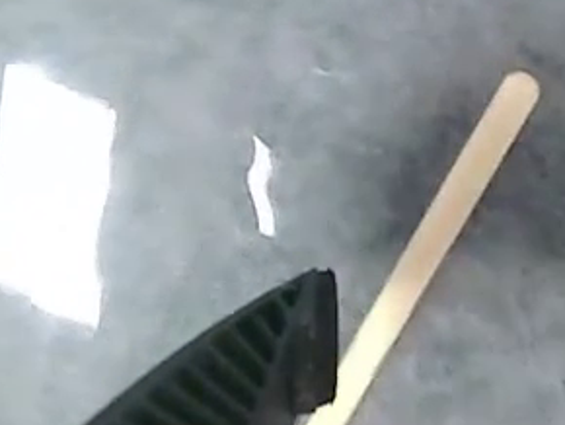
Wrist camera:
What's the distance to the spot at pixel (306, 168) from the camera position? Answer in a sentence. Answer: In this image, the depth of the spot at pixel (306, 168) is roughly 13.5 centimeters.
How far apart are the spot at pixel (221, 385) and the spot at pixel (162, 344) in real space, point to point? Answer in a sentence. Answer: Taking depth into account, the spot at pixel (221, 385) and the spot at pixel (162, 344) are 4.3 centimeters apart.
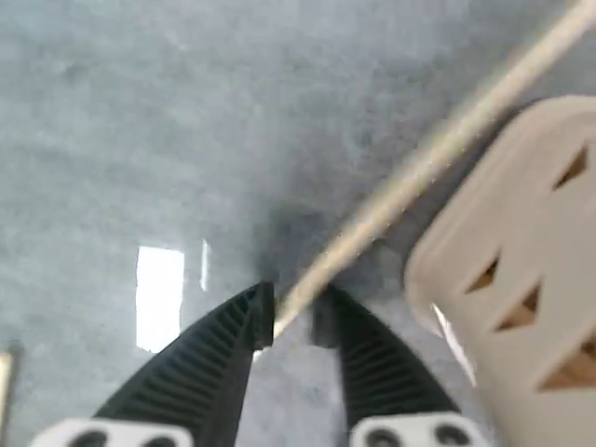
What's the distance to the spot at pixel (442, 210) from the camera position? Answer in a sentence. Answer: In this image, the depth of the spot at pixel (442, 210) is roughly 10.6 centimeters.
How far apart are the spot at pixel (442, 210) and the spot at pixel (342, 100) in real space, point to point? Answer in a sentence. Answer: Taking depth into account, the spot at pixel (442, 210) and the spot at pixel (342, 100) are 3.7 centimeters apart.
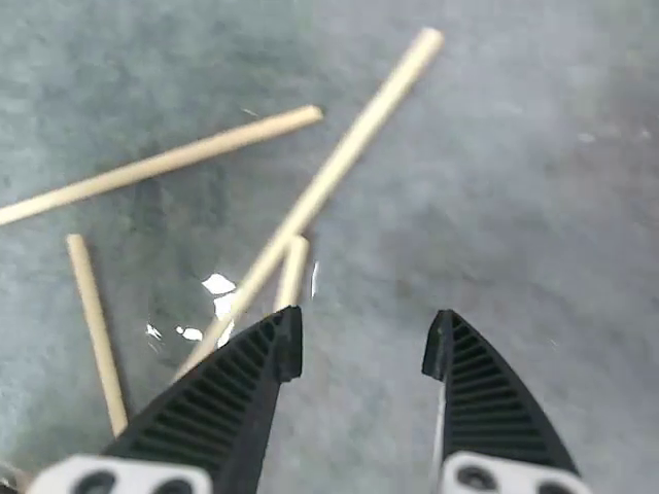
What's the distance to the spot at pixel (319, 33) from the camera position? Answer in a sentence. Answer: In this image, the depth of the spot at pixel (319, 33) is roughly 16.2 centimeters.
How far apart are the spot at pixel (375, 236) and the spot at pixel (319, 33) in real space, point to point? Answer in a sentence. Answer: Taking depth into account, the spot at pixel (375, 236) and the spot at pixel (319, 33) are 7.3 centimeters apart.
